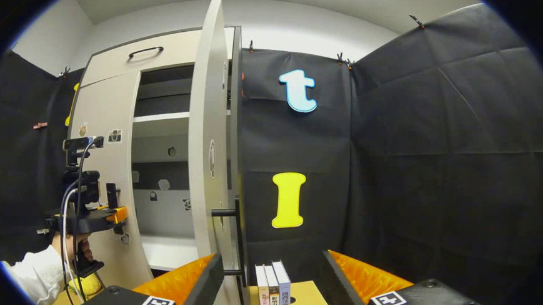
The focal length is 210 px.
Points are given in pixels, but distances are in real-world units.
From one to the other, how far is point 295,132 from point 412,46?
76.7cm

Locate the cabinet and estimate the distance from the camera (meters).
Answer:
[154,55], 0.432 meters

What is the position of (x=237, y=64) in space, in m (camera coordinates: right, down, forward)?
(-0.089, -0.264, 0.475)

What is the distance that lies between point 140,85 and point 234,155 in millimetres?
437

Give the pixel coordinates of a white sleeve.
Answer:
[33, 275]

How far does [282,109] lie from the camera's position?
0.979m

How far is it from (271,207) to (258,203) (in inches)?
2.70

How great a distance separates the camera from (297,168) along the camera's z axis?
96.0 cm

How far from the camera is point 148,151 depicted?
693 millimetres

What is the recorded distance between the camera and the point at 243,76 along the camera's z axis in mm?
963

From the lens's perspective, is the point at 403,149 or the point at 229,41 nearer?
the point at 229,41

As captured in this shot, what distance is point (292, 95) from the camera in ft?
3.230

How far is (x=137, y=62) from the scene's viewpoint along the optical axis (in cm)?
42.0

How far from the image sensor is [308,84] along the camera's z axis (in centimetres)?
101.5

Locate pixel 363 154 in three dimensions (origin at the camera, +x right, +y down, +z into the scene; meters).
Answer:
(0.468, 0.005, 0.946)

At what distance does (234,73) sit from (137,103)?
50.3 centimetres

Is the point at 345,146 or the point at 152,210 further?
the point at 345,146

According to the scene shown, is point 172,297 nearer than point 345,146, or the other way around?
point 172,297

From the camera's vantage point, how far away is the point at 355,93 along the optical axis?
104.9cm
